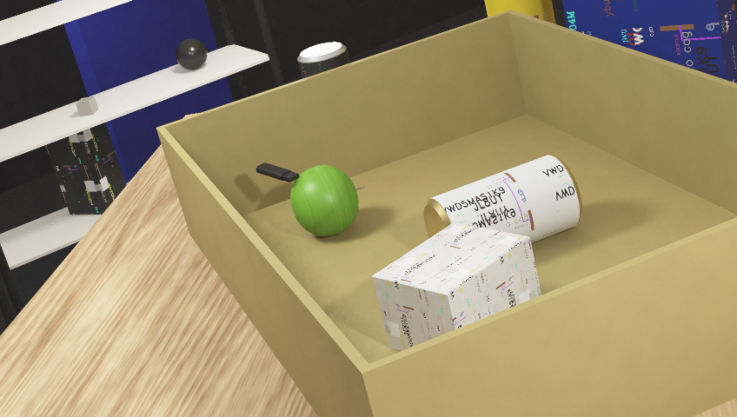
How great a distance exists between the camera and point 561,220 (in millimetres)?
1048

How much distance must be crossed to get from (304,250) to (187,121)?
7.38 inches

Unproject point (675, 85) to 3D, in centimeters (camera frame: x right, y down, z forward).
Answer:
(26.1, -10.4, 105.2)

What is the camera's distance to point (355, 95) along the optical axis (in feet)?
4.237

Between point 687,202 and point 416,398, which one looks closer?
point 416,398

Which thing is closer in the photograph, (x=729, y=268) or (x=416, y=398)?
(x=416, y=398)

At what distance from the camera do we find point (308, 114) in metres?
1.280

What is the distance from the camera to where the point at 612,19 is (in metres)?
1.294

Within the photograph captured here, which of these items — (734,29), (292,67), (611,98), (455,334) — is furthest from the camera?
(292,67)

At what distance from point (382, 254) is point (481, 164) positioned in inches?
7.69

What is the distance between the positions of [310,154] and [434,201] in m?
0.286

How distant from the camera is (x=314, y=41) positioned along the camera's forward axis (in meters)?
4.935

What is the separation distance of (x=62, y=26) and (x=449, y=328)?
3781 mm

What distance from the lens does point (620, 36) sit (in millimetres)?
1299

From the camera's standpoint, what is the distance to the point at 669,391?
782 mm

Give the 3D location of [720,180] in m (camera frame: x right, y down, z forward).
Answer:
(0.294, -0.024, 1.038)

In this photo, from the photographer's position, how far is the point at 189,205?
3.915ft

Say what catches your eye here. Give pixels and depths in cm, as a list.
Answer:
- USB stick (276,172): 117.7 cm
- box (454,282): 89.4 cm
